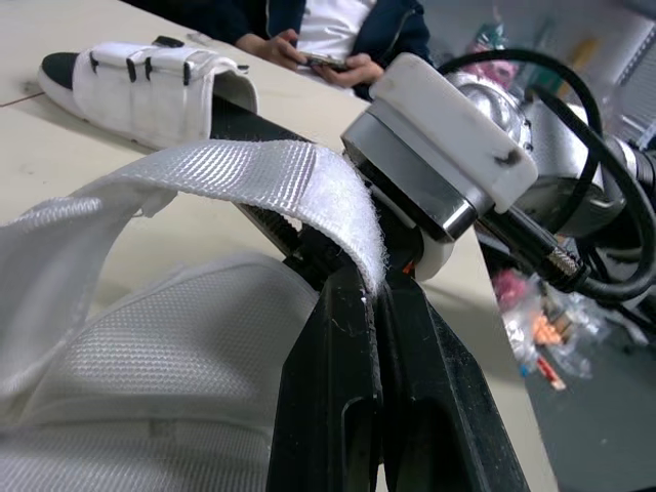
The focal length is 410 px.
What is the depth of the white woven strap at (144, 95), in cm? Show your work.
Real size ~ 14.1 cm
Edges: (73, 91), (256, 103)
Size in pixels = sqrt((256 - 73)**2 + (103 - 91)**2) = 183 px
Depth = focal length * real size / size in pixels = 410 * 14.1 / 183 = 31.6 cm
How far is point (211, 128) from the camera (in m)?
0.318
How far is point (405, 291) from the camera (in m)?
0.085
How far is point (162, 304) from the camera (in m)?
0.106
